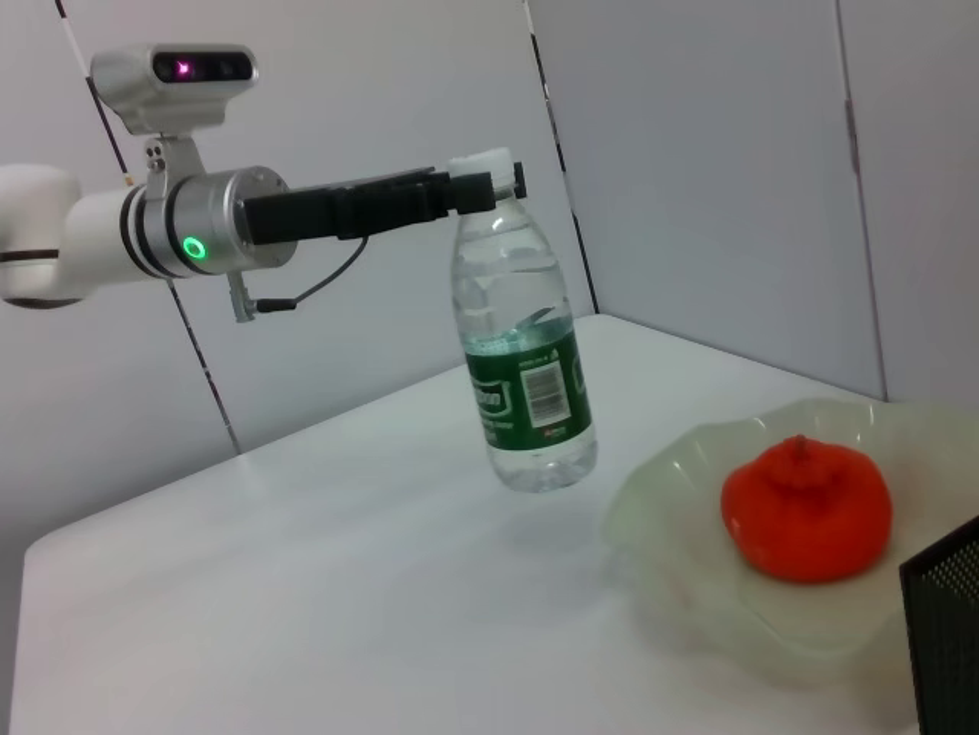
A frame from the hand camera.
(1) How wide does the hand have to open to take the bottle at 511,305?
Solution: 0.059 m
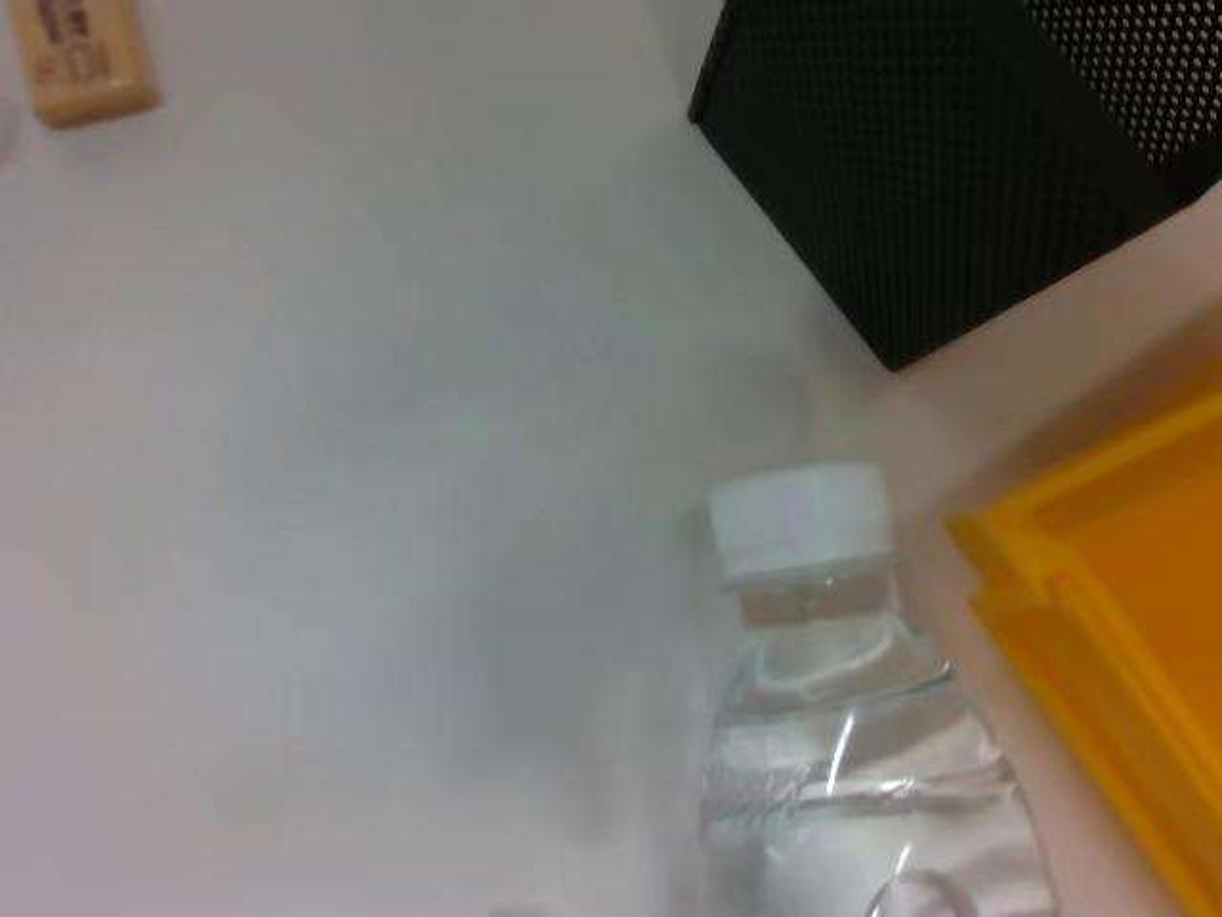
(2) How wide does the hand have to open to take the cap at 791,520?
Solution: 0.016 m
